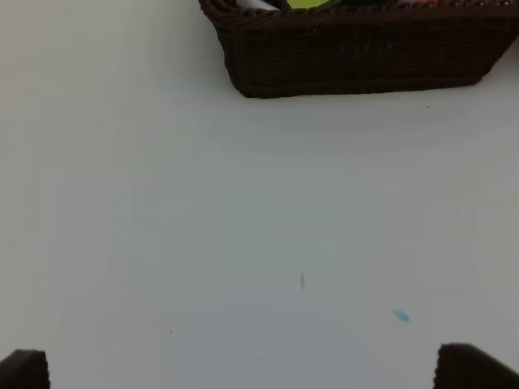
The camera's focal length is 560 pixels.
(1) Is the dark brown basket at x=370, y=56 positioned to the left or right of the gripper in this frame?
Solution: Easy: right.
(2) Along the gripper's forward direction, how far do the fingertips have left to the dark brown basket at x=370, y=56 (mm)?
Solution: Close to 419 mm.
